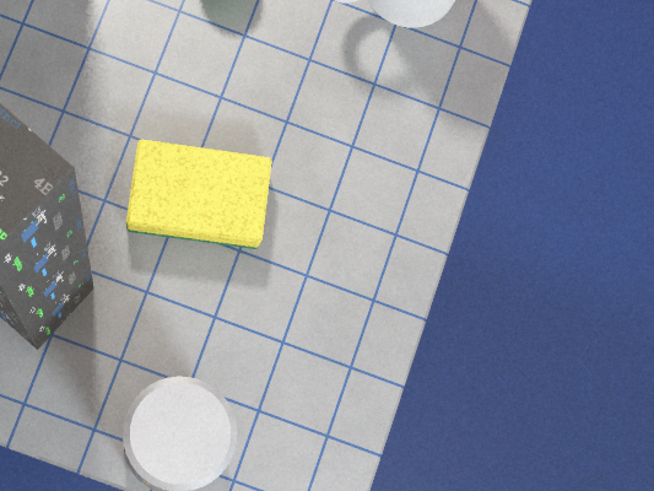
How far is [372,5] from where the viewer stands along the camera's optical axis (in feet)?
3.107

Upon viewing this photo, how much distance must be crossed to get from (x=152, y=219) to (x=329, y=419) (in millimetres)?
179

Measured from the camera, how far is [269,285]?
898mm

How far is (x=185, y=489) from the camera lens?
2.448 feet

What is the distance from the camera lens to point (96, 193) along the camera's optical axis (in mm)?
893

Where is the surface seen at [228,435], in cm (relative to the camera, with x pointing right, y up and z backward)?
(-5.6, -10.9, -75.3)

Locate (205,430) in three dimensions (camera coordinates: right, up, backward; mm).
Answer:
(-70, -106, -752)

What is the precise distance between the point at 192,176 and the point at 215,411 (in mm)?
191

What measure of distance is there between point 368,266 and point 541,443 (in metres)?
0.807

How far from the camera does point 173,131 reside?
91.0cm

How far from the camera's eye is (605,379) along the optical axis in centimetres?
167.6

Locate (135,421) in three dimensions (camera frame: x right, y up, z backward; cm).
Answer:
(-10.9, -10.1, -74.7)

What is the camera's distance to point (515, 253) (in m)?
1.692

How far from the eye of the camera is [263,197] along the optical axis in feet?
2.896

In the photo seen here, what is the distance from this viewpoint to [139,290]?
88.4cm
